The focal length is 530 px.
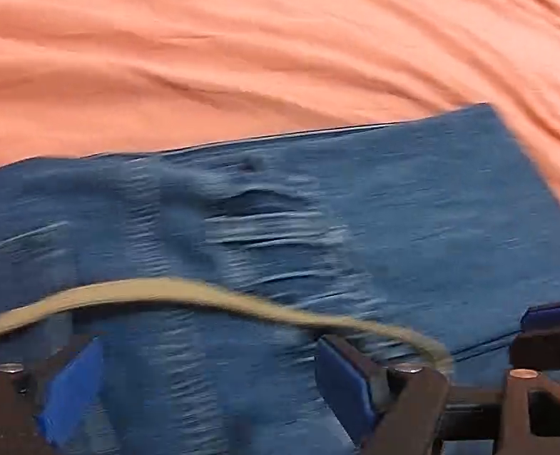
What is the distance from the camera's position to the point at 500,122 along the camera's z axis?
48.1 cm

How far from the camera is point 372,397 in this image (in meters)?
0.098

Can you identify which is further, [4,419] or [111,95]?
[111,95]

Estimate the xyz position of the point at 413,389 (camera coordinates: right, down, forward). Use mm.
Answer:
(25, 30, 93)

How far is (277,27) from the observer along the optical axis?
0.472m

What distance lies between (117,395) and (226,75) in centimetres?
27.8

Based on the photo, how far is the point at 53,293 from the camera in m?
0.225

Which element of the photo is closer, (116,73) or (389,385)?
(389,385)

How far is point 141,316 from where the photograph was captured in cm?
22.0

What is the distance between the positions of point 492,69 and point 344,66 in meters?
0.208

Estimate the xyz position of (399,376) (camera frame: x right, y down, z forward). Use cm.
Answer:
(2.4, 2.9, 10.0)

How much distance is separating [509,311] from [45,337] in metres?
0.296

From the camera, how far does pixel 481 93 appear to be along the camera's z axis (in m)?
0.514

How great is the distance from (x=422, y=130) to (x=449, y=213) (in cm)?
8.6

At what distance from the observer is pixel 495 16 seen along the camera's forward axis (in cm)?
65.4

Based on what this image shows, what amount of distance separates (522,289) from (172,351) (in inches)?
10.59

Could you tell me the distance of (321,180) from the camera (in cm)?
36.9

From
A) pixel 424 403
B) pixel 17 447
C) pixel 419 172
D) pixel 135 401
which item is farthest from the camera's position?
pixel 419 172

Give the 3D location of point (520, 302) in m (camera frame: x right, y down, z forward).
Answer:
(0.175, 0.053, 0.353)

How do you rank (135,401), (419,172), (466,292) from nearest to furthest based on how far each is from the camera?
(135,401) < (466,292) < (419,172)

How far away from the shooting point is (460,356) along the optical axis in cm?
31.2

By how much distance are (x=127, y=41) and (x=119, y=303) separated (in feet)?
0.859

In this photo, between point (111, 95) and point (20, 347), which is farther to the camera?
point (111, 95)
